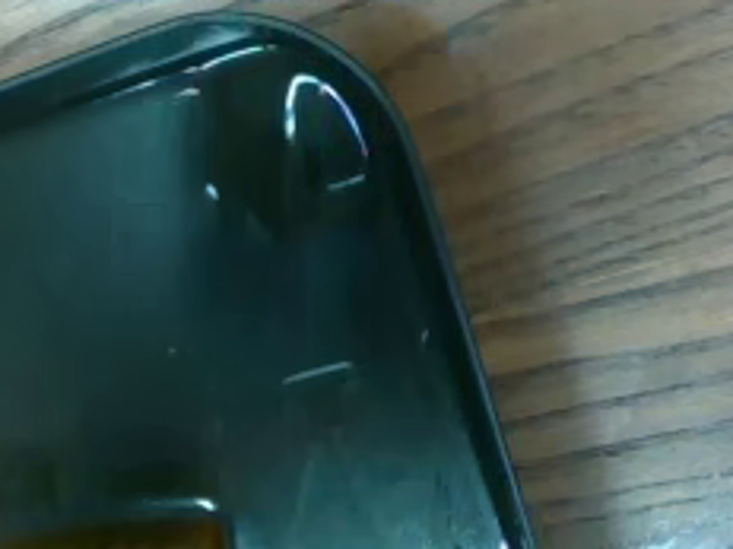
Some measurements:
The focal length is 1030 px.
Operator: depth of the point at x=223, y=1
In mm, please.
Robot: 168 mm
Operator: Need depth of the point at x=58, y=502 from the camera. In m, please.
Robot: 0.198 m
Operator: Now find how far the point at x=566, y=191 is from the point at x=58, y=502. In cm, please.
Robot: 11.2 cm
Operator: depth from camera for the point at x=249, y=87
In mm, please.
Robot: 168 mm
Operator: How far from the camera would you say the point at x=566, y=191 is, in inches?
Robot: 6.8 in
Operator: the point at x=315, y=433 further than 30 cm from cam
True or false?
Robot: false
